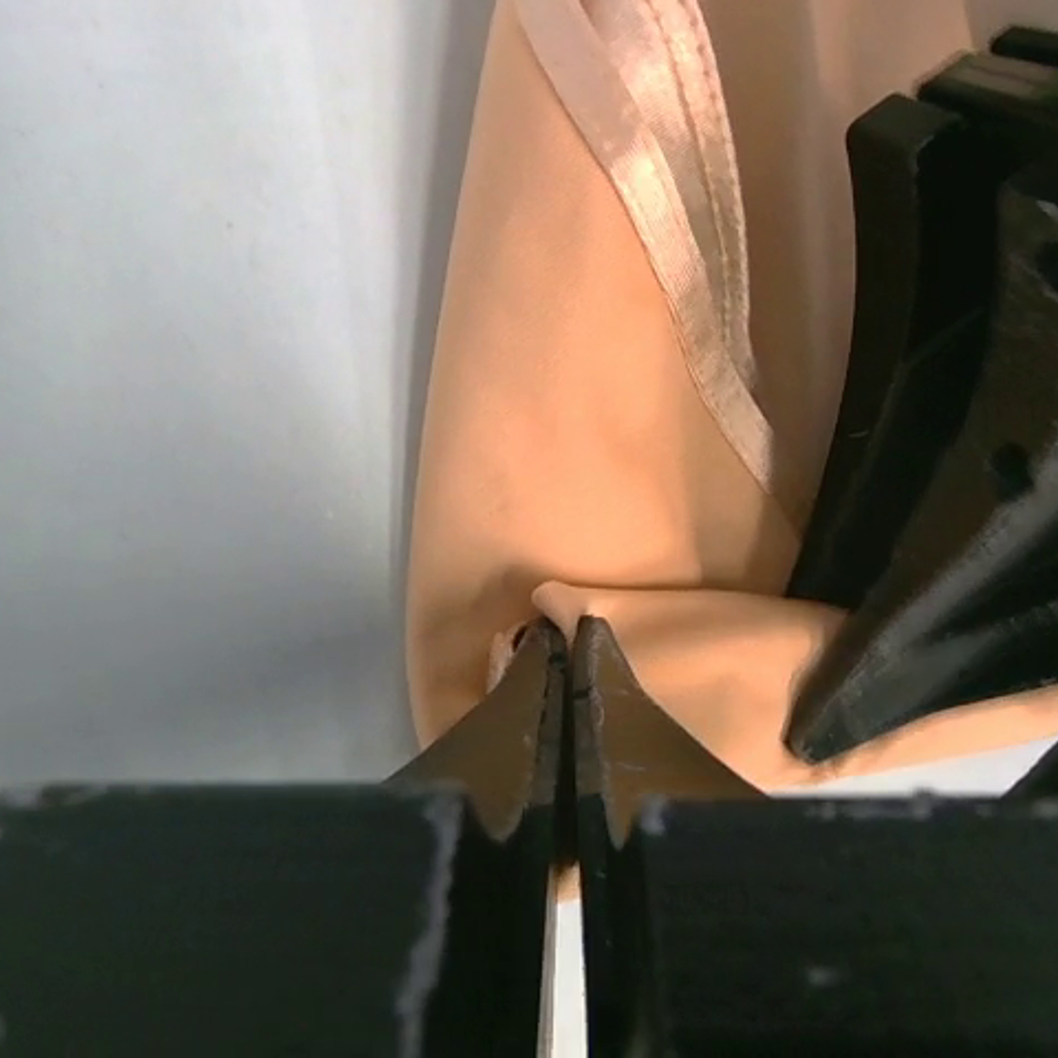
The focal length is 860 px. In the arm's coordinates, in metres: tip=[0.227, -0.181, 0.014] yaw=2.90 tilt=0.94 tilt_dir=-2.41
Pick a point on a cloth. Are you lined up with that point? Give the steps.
Cloth: pixel (631, 419)
Spot straight below the gripper: (555, 633)
Offset right in the picture ≈ 0.011 m
Offset up in the picture ≈ 0.038 m
Picture right, in the arm's axes = (cos(yaw), sin(yaw)) = (cos(2.90), sin(2.90)) = (-0.971, 0.239)
Picture up, in the arm's axes = (-sin(yaw), cos(yaw)) = (-0.239, -0.971)
Move = offset right · picture right + offset up · picture up = 0.011 · (-0.971, 0.239) + 0.038 · (-0.239, -0.971) = (-0.020, -0.034) m
Target = tip + move = (0.227, -0.181) + (-0.020, -0.034) = (0.207, -0.215) m
Length of the move = √((-0.020)² + (-0.034)²) = 0.039 m
Lined up (within 0.02 m)? 0.039 ≥ 0.02, so no
